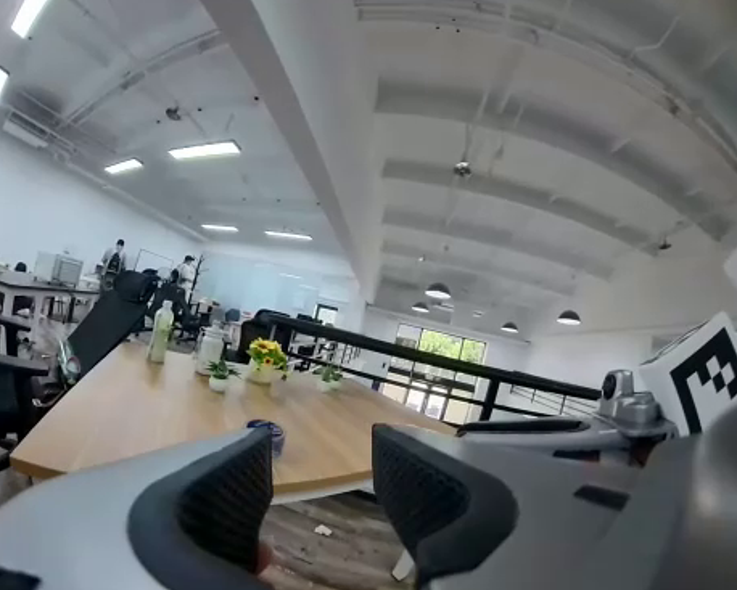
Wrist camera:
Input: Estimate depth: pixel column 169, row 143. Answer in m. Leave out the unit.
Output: 3.13
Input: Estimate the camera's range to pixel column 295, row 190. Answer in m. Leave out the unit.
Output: 4.53
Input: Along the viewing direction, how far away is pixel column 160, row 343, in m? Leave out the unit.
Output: 0.63
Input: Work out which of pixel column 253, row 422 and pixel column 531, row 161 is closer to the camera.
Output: pixel column 253, row 422
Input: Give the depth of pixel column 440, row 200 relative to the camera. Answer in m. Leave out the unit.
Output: 4.21
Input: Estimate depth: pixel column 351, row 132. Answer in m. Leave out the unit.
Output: 2.04
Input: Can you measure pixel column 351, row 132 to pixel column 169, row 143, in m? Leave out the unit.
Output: 3.75
